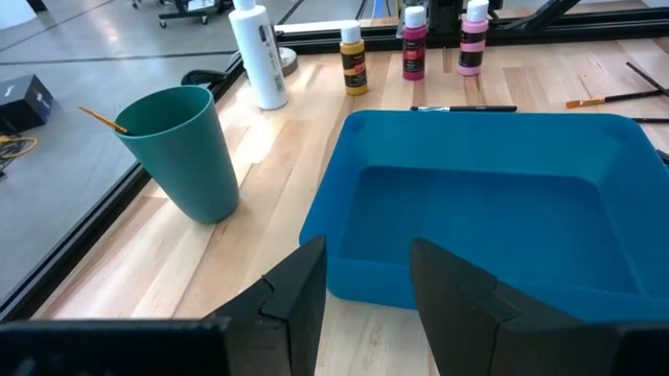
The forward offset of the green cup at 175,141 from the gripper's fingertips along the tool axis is 18 cm.
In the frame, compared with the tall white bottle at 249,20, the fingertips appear lower.
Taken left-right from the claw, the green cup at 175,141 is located 15 cm left.
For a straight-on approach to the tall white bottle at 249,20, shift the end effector 12 cm left and 11 cm up.
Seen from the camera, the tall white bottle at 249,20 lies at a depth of 43 cm.
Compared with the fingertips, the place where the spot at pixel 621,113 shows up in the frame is higher.
